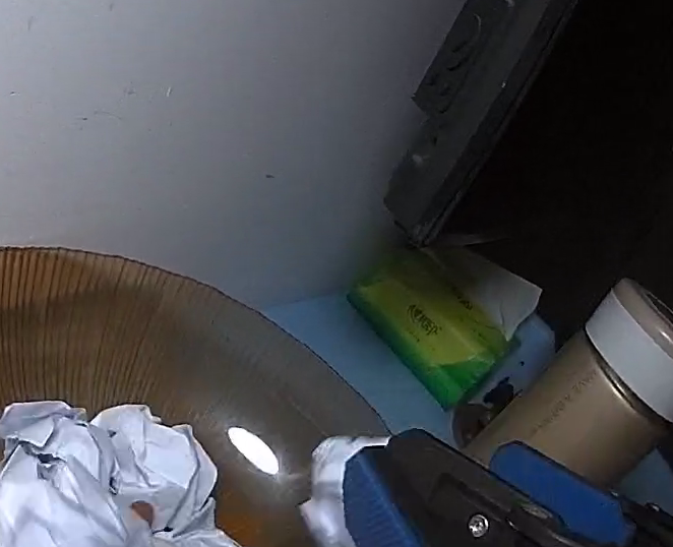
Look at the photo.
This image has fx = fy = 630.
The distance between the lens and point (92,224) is 11 in.
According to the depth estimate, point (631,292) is 10 in from the camera.
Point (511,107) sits 9 in from the camera.
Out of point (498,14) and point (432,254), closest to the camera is point (498,14).
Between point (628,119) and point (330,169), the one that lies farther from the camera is point (330,169).
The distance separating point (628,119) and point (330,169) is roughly 8 in.
